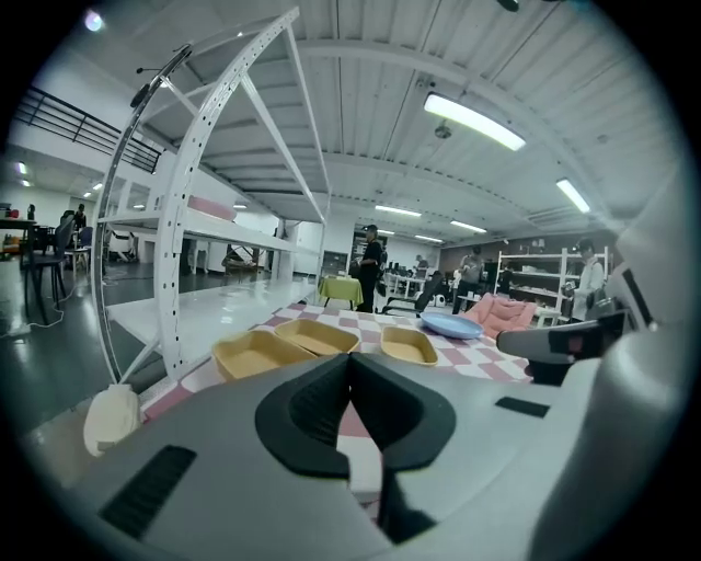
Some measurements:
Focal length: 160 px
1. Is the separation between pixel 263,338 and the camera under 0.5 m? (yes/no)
yes
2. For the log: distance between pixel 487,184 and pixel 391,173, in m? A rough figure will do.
2.0 m
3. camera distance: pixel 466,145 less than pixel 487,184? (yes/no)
yes
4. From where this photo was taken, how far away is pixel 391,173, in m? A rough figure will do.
2.8 m
